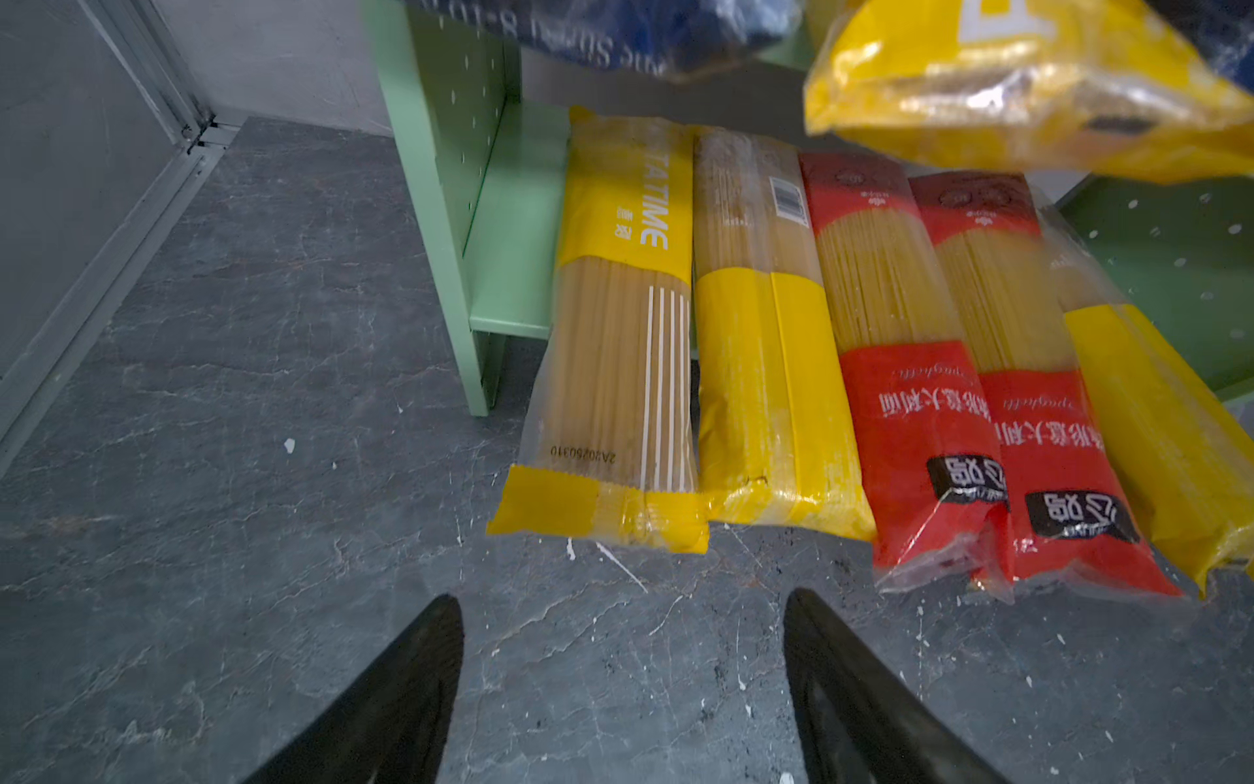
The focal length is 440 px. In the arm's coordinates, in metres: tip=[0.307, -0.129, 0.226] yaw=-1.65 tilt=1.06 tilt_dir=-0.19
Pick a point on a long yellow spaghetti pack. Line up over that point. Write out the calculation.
Long yellow spaghetti pack: at (1086, 96)
Where the gripper would land: (561, 662)
Error right in the image ~ 0.066 m
Error up in the image ~ 0.068 m
Image right, in the arm's axes = (cos(yaw), sin(yaw)) = (cos(-1.65), sin(-1.65)) = (-0.079, -0.997)
Image up, in the arm's axes = (-sin(yaw), cos(yaw)) = (0.997, -0.079)
Move = error right * image right + error up * image up = 0.066 * (-0.079, -0.997) + 0.068 * (0.997, -0.079) = (0.063, -0.071) m
Target = tip + move = (0.307, -0.129) + (0.063, -0.071) = (0.370, -0.200) m
Length of the move = sqrt(0.063**2 + (-0.071)**2) = 0.095 m
Already lined up (within 0.02 m)? 0.095 >= 0.02, so no
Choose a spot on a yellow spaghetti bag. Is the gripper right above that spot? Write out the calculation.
Yellow spaghetti bag: at (603, 477)
Where the gripper would land: (561, 662)
Error right in the image ~ 0.002 m
Error up in the image ~ 0.053 m
Image right, in the arm's axes = (cos(yaw), sin(yaw)) = (cos(-1.65), sin(-1.65)) = (-0.079, -0.997)
Image up, in the arm's axes = (-sin(yaw), cos(yaw)) = (0.997, -0.079)
Move = error right * image right + error up * image up = 0.002 * (-0.079, -0.997) + 0.053 * (0.997, -0.079) = (0.053, -0.006) m
Target = tip + move = (0.307, -0.129) + (0.053, -0.006) = (0.360, -0.135) m
Length of the move = sqrt(0.053**2 + (-0.006)**2) = 0.053 m
Lined up (within 0.02 m)? 0.053 >= 0.02, so no
